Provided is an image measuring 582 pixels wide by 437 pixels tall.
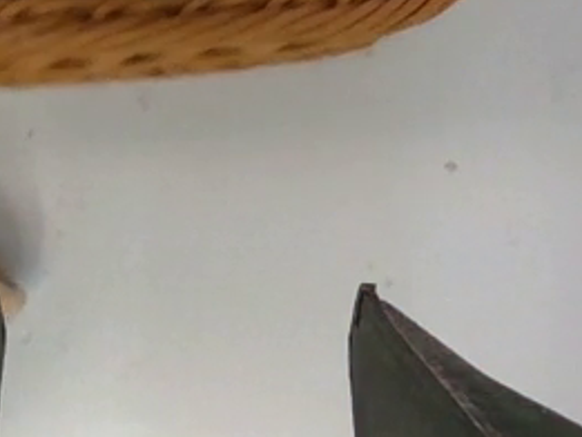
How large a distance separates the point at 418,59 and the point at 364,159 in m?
0.038

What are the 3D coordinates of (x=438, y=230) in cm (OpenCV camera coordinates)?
(4.6, 0.4, 31.9)

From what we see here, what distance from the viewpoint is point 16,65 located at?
29.0 centimetres

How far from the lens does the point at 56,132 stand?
0.315m

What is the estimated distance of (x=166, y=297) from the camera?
31.3 centimetres

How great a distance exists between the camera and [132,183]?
31.5 centimetres

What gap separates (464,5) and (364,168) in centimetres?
6.4

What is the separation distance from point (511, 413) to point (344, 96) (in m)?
0.227

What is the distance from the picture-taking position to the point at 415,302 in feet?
1.040

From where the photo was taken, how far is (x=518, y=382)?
0.317 m

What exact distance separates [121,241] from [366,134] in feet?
0.288

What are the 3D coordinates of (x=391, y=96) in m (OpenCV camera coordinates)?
(0.032, -0.040, 0.322)

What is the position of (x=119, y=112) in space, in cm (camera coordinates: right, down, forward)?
(-5.8, -3.5, 31.7)

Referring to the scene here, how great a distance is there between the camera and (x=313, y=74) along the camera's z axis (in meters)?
0.321

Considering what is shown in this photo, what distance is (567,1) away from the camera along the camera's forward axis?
0.328 m

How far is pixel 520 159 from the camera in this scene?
1.058 feet
